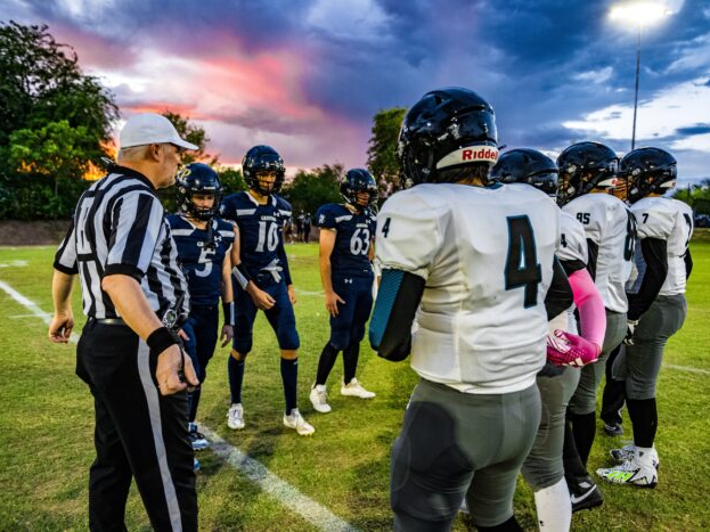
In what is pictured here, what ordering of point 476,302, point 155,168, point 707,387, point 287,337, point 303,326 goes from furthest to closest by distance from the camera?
point 303,326
point 707,387
point 287,337
point 155,168
point 476,302

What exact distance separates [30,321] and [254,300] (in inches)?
237

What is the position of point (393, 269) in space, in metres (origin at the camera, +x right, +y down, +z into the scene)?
(0.13, 0.01, 1.67)

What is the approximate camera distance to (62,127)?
32.2 metres

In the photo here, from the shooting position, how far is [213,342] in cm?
433

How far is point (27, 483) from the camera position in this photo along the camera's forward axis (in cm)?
349

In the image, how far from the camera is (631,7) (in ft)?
79.5

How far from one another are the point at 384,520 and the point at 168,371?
1.89 m

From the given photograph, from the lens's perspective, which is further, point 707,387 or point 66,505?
point 707,387

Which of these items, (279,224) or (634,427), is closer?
(634,427)

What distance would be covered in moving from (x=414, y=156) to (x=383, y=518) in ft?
7.67

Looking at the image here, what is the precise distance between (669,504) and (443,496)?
98.9 inches

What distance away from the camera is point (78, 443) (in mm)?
4115

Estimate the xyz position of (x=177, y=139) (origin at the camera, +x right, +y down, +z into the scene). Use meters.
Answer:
(-0.92, -0.66, 2.55)

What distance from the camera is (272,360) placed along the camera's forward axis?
6558 mm

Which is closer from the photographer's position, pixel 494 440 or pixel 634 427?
pixel 494 440

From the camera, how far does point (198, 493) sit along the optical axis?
3.38 metres

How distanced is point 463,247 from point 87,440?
398 centimetres

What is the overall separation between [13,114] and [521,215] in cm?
4356

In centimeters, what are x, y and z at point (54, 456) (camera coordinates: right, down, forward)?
(-236, 149, 388)

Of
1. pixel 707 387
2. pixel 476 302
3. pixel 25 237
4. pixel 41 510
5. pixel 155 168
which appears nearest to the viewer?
pixel 476 302

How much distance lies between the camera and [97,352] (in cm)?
227

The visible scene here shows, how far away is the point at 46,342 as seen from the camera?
723 centimetres
